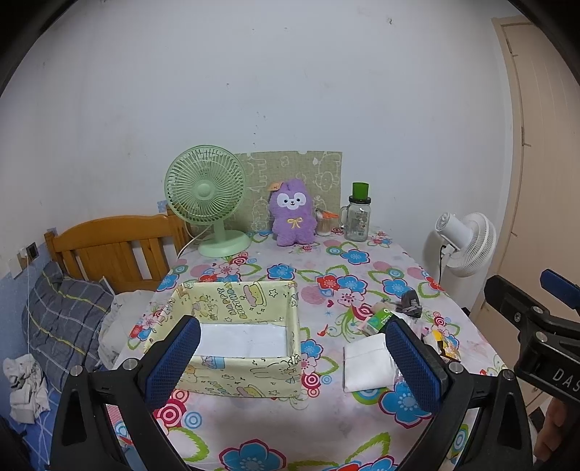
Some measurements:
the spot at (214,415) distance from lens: 23 cm.
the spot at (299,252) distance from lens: 65 cm.
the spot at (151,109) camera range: 56 cm.
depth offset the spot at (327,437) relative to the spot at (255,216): -59 cm.
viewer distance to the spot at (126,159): 62 cm.
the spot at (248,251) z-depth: 67 cm.
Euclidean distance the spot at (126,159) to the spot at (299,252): 75 cm.
